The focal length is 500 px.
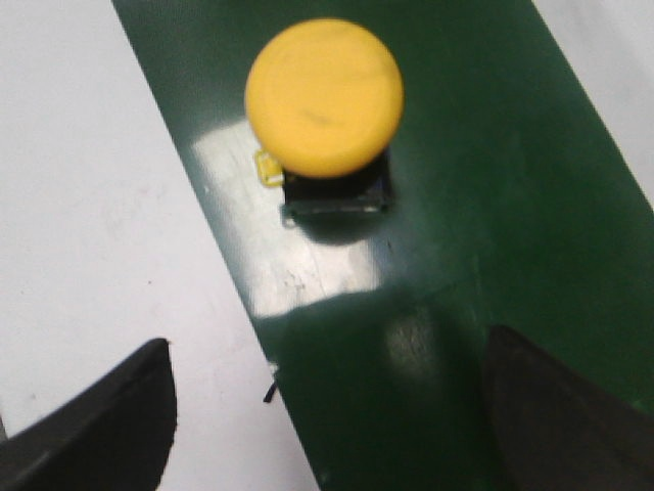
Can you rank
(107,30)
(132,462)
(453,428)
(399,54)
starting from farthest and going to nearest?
1. (107,30)
2. (399,54)
3. (453,428)
4. (132,462)

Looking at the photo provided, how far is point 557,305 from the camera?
17.7 cm

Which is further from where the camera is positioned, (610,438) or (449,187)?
(449,187)

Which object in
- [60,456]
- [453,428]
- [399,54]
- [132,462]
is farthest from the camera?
[399,54]

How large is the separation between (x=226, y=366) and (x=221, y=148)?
115 mm

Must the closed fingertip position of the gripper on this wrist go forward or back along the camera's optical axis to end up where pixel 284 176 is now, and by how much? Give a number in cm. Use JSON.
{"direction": "forward", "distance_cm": 3.7}

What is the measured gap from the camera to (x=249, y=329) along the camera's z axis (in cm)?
25.5

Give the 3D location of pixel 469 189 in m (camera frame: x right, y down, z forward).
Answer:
(0.054, -0.016, 0.186)

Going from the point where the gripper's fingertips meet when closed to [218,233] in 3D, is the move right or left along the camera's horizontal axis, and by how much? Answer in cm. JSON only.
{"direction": "left", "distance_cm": 4.3}

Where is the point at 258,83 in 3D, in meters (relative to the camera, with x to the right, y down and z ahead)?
(-0.015, -0.035, 0.117)

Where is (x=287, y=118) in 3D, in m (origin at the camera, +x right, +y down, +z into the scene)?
(-0.008, -0.026, 0.114)

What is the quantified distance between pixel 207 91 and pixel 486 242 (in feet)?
0.40

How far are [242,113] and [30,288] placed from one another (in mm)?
155

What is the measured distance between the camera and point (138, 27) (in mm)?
206

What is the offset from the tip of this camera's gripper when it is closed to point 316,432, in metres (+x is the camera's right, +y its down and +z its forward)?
(-0.006, 0.038, 0.061)

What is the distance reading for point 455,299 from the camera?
0.18 metres

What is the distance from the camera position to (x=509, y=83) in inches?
7.49

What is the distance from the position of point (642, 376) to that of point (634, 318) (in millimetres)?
19

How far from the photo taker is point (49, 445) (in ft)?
0.24

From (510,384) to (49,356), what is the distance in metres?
0.24

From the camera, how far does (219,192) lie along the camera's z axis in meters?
0.19

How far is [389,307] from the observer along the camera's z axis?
7.17 inches

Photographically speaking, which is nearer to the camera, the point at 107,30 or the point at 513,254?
the point at 513,254

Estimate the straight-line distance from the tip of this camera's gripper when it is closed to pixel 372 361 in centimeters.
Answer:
6.6

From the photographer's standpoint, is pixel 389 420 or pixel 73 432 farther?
pixel 389 420

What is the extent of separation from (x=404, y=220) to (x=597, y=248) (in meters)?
0.07

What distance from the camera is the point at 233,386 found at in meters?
0.25
